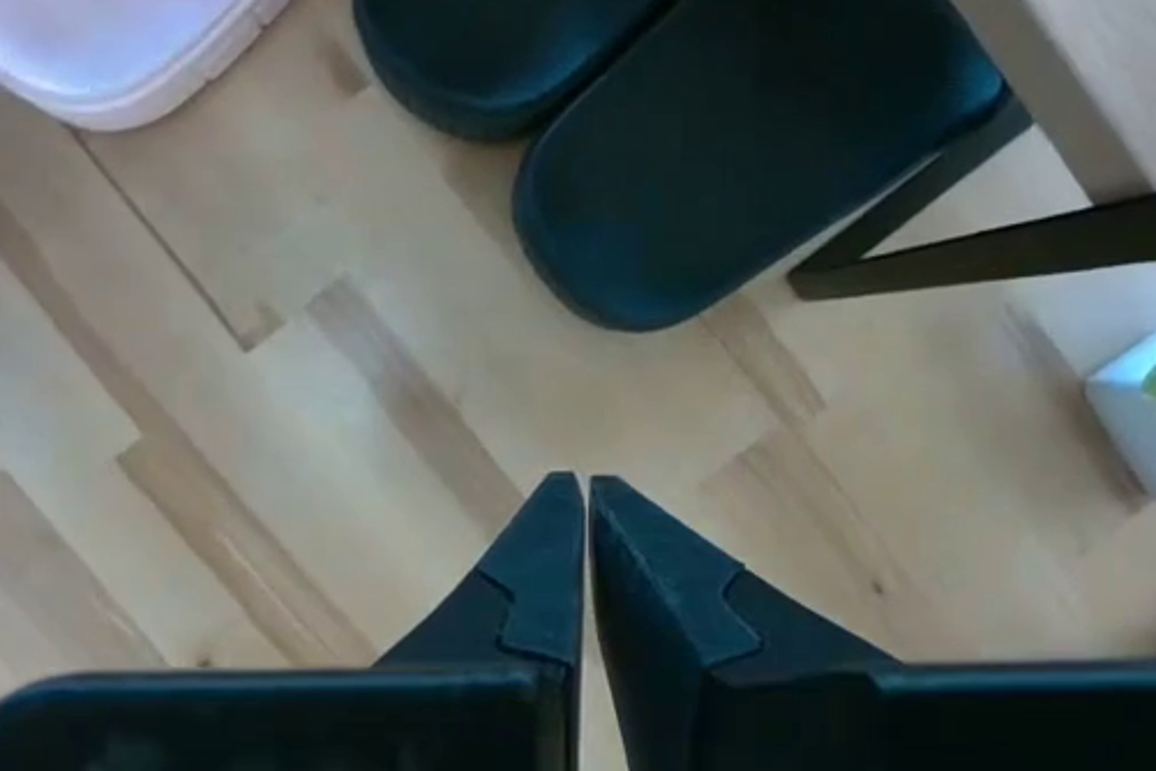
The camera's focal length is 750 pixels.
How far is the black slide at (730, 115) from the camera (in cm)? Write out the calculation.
Physical size ≈ 8.0 cm
Endpoints: (664, 17), (812, 237)
Size in the image = sqrt((812 - 664)^2 + (237 - 17)^2) = 265 px
Distance = focal length * physical size / size in the image = 750 * 8.0 / 265 = 22.6 cm
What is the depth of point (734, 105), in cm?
22.7
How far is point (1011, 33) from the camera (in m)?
0.11
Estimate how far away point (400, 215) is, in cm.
24.6
